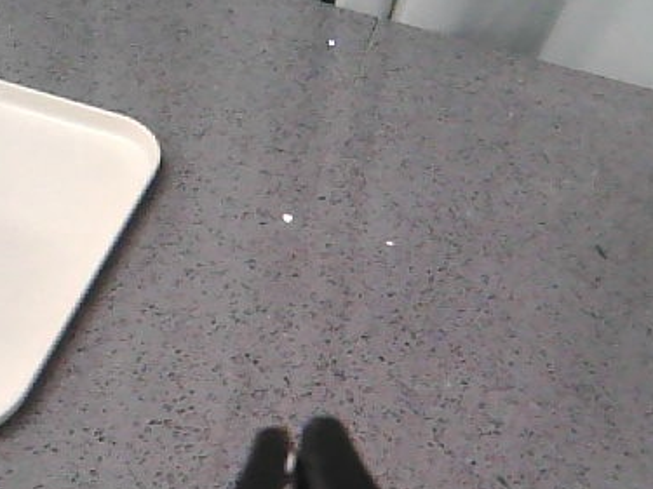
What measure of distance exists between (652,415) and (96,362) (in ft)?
0.868

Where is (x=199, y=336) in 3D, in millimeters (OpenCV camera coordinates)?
(-60, 44, 403)

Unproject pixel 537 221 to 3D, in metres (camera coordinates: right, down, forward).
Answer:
(0.122, -0.013, 0.506)

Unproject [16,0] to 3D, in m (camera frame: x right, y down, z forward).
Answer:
(-0.206, -0.162, 0.567)

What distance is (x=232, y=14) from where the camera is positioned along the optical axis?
1.972ft

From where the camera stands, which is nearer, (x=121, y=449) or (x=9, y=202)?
(x=121, y=449)

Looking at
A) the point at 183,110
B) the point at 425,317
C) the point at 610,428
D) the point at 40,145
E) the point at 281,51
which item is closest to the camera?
the point at 610,428

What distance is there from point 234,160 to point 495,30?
0.864 feet

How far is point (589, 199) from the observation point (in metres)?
0.528

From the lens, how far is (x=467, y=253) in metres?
0.477

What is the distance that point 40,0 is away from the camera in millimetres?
572

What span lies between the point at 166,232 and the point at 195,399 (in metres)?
0.104

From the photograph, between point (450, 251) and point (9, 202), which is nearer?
point (9, 202)

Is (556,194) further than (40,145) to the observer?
Yes

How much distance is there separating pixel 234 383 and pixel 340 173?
0.165m

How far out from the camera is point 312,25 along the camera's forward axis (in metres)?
0.610

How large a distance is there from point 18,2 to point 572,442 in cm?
43.7

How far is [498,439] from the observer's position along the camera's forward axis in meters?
0.394

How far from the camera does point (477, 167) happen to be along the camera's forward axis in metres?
0.531

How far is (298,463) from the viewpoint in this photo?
0.326 feet

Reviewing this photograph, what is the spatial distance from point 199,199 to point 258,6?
0.680 feet

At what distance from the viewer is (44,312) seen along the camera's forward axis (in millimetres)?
393

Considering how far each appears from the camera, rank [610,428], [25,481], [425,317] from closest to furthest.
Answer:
1. [25,481]
2. [610,428]
3. [425,317]
